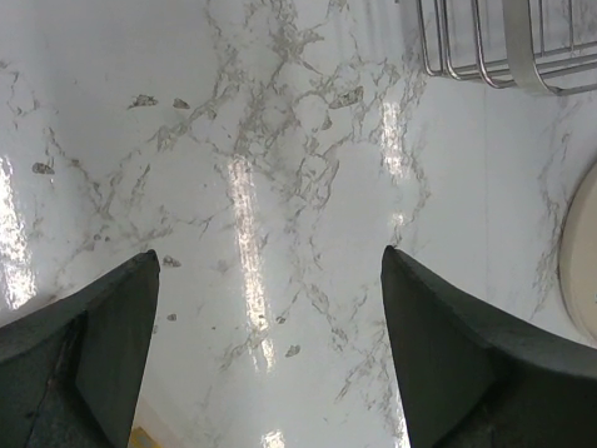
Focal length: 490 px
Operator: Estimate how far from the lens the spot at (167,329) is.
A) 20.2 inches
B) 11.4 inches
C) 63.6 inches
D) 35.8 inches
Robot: B
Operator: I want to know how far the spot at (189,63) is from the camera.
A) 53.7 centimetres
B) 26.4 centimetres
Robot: B
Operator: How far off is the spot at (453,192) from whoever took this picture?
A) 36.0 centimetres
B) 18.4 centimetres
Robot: A
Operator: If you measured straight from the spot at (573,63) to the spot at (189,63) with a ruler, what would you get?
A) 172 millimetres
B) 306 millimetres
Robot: B
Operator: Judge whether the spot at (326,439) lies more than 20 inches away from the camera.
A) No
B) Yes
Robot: A
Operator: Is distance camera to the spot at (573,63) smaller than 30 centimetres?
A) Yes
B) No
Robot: B
